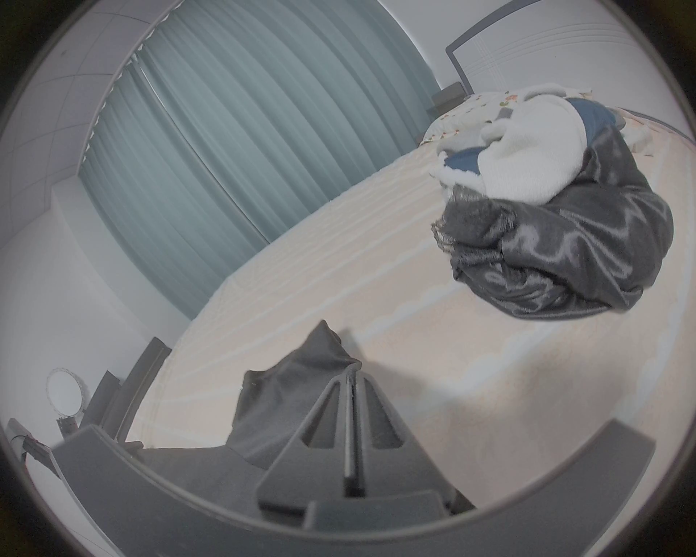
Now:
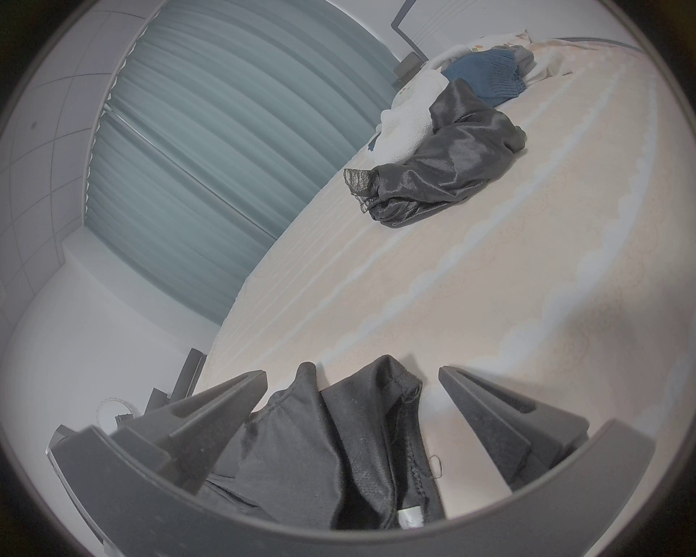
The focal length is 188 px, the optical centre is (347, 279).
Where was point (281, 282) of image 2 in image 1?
[267, 316]
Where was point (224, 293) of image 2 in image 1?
[201, 287]
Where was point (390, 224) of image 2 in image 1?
[507, 306]
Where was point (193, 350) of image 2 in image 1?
[155, 339]
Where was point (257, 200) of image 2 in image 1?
[258, 196]
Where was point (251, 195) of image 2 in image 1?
[253, 190]
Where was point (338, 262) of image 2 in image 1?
[385, 340]
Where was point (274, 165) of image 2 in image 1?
[286, 164]
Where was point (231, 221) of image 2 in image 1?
[225, 213]
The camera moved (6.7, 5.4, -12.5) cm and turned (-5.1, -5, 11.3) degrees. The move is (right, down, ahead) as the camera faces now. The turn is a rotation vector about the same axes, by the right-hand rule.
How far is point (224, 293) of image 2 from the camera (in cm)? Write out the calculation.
In image 1: (201, 287)
Lens distortion: too large to triangulate
Estimated depth ≈ 187.0 cm
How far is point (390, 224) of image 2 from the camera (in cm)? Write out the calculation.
In image 1: (507, 306)
Lens distortion: too large to triangulate
Estimated depth ≈ 21.9 cm
